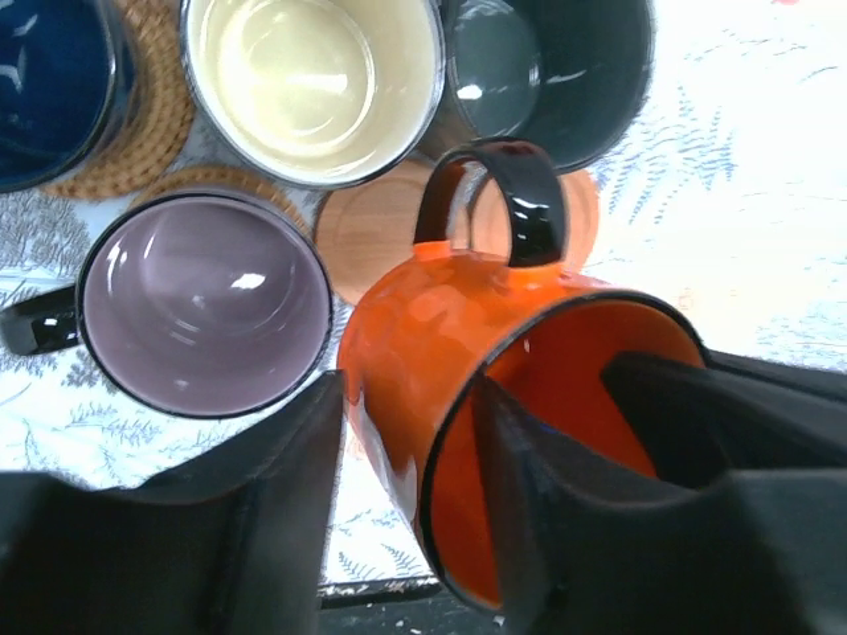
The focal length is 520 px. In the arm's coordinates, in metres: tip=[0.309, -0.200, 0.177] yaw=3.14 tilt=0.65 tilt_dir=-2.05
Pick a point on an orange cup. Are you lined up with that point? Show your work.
Orange cup: pixel (454, 314)
Where the gripper would land if it went straight down: (319, 272)
Gap right in the picture ≈ 0.006 m
Gap up in the picture ≈ 0.026 m, after correcting for the viewing angle (in raw pixels, the point is below the landing spot)
Picture right, in the arm's axes = (cos(yaw), sin(yaw)) = (cos(3.14), sin(3.14)) = (-1.000, 0.002)
Picture up, in the arm's axes = (-sin(yaw), cos(yaw)) = (-0.002, -1.000)
Move = gap right · picture right + gap up · picture up = 0.006 · (-1.000, 0.002) + 0.026 · (-0.002, -1.000) = (-0.006, -0.026) m
Target = tip + move = (0.309, -0.200) + (-0.006, -0.026) = (0.303, -0.226) m
Distance to move = √((-0.006)² + (-0.026)²) = 0.027 m
Lined up (within 0.02 m)? 0.027 ≥ 0.02, so no
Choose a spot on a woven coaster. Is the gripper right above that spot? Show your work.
Woven coaster: pixel (151, 142)
Where the gripper would land if it went straight down: (319, 272)
Gap right in the picture ≈ -0.077 m
Gap up in the picture ≈ 0.070 m
Picture right, in the arm's axes = (cos(yaw), sin(yaw)) = (cos(3.14), sin(3.14)) = (-1.000, 0.002)
Picture up, in the arm's axes = (-sin(yaw), cos(yaw)) = (-0.002, -1.000)
Move = gap right · picture right + gap up · picture up = -0.077 · (-1.000, 0.002) + 0.070 · (-0.002, -1.000) = (0.077, -0.070) m
Target = tip + move = (0.309, -0.200) + (0.077, -0.070) = (0.386, -0.270) m
Distance to move = √(0.077² + (-0.070)²) = 0.104 m
Lined up (within 0.02 m)? 0.104 ≥ 0.02, so no
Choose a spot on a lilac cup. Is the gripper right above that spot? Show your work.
Lilac cup: pixel (199, 304)
Where the gripper would land if it went straight down: (319, 272)
Gap right in the picture ≈ -0.064 m
Gap up in the picture ≈ -0.011 m
Picture right, in the arm's axes = (cos(yaw), sin(yaw)) = (cos(3.14), sin(3.14)) = (-1.000, 0.002)
Picture up, in the arm's axes = (-sin(yaw), cos(yaw)) = (-0.002, -1.000)
Move = gap right · picture right + gap up · picture up = -0.064 · (-1.000, 0.002) + (-0.011) · (-0.002, -1.000) = (0.064, 0.011) m
Target = tip + move = (0.309, -0.200) + (0.064, 0.011) = (0.373, -0.189) m
Distance to move = √(0.064² + 0.011²) = 0.065 m
Lined up (within 0.02 m)? 0.065 ≥ 0.02, so no
